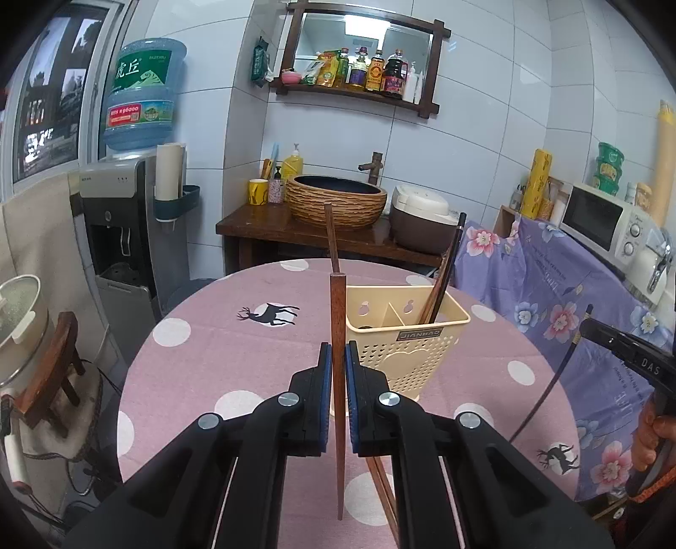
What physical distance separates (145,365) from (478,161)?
1.460 m

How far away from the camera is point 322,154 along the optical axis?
1.098m

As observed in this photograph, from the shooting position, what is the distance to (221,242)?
2.953 feet

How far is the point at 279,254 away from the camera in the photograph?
101.3cm

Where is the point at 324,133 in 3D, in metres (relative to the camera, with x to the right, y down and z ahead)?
(-0.066, -0.686, 1.046)

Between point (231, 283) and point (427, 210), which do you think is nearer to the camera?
point (231, 283)

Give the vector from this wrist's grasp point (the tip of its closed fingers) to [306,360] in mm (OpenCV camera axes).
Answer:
(-48, 79, 243)

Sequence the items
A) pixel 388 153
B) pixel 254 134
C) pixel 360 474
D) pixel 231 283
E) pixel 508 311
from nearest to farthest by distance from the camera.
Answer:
pixel 360 474 < pixel 231 283 < pixel 508 311 < pixel 254 134 < pixel 388 153

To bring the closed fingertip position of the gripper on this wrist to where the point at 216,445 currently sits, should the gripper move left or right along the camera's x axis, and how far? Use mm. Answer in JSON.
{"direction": "left", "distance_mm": 32}

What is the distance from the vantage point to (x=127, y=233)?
59.9cm

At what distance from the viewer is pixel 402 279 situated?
2.116 ft

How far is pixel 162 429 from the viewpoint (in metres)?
0.220

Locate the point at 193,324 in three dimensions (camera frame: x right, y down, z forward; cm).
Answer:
(-24.5, 6.9, 38.6)

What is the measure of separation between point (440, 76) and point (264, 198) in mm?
1029

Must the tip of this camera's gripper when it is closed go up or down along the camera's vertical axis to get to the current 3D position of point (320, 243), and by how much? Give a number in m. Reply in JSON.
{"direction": "up", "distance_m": 0.165}

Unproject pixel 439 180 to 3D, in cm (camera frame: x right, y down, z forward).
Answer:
(49.5, -50.7, 114.0)

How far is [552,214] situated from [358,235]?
0.953 m

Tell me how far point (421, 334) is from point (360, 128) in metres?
1.095

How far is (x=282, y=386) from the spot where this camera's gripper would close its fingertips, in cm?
23.2

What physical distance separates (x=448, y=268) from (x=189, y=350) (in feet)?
1.255

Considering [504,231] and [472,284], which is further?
[504,231]

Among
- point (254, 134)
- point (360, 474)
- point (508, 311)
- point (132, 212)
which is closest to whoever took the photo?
point (360, 474)

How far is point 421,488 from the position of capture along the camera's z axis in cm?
4.1

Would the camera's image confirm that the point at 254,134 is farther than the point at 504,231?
No

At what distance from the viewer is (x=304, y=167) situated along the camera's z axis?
112.6 centimetres

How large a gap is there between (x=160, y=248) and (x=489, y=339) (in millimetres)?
970

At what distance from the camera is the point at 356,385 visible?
0.258ft
